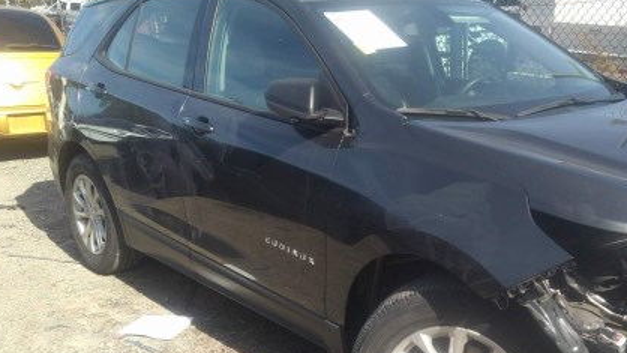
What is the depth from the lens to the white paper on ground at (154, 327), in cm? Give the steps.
Opposite edges: (122, 327), (188, 327)
Physical span across the line of sight ≈ 35.7 cm
Span in the image = 188 - 122 = 66 px
Focal length ≈ 710 px
Depth = focal length × physical span / span in the image = 710 × 35.7 / 66 = 384.0 cm
